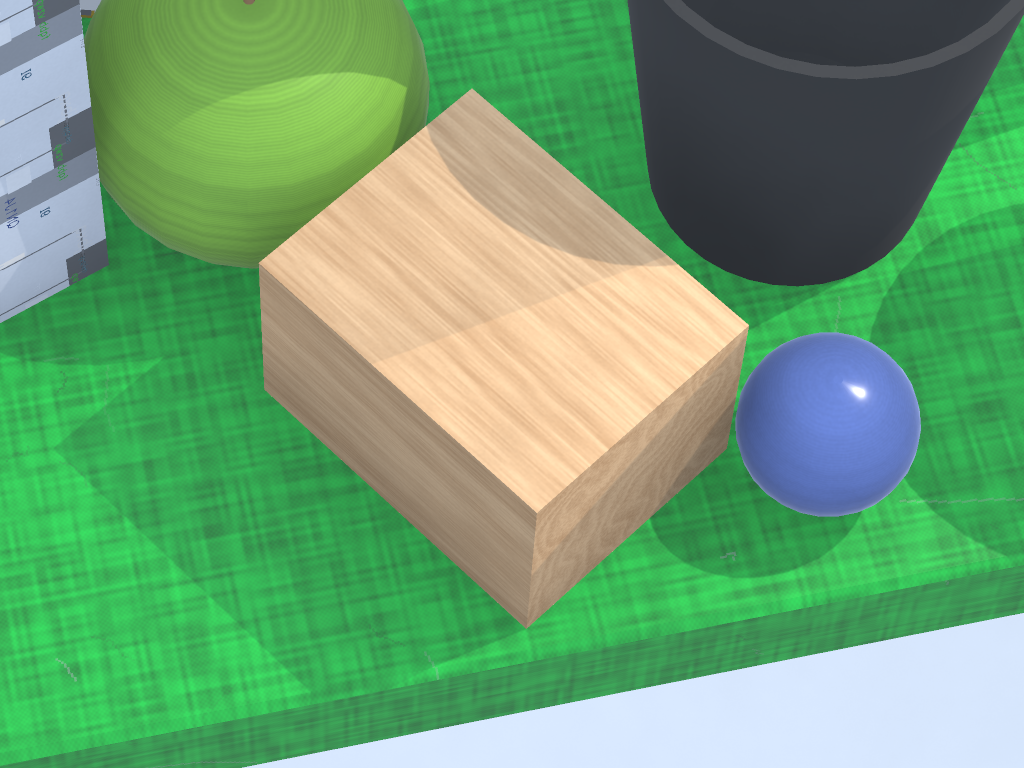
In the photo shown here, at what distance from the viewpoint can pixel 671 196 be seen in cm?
84.7

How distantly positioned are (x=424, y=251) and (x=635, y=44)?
6.6cm

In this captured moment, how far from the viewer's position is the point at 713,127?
79.6 centimetres

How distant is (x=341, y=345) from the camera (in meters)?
0.786

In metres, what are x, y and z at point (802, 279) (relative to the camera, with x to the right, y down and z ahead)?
(0.065, -0.024, 0.853)

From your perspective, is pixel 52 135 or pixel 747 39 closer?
pixel 52 135

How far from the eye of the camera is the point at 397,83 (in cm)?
81.3

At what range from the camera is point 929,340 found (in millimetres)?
851

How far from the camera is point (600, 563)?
0.821 meters

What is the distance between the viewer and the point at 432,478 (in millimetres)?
797

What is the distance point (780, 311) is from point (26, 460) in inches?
6.76

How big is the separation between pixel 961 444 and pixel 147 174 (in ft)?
0.620

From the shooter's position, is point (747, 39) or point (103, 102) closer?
point (103, 102)

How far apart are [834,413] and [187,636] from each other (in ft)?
0.478

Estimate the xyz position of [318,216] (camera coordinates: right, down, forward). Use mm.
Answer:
(-41, -35, 797)

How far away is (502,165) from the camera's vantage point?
2.641ft
